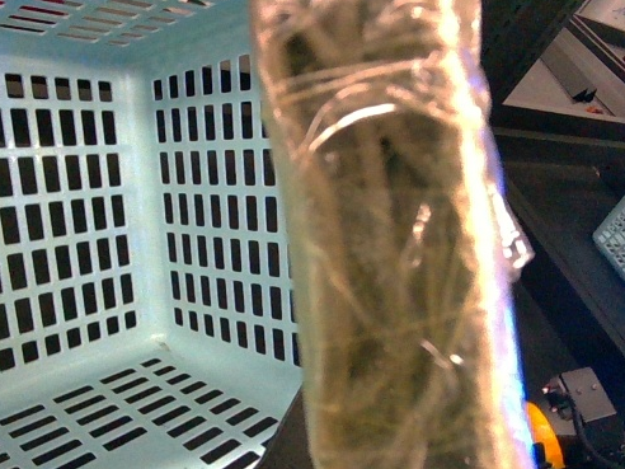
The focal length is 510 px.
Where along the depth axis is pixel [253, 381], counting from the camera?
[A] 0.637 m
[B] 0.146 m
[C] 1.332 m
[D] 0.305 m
D
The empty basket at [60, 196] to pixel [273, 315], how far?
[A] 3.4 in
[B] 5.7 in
B
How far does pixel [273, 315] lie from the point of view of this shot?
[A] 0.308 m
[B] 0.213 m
A
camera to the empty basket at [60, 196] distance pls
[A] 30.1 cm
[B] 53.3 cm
A
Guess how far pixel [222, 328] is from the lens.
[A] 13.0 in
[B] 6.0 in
A
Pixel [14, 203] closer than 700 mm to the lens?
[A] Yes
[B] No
A
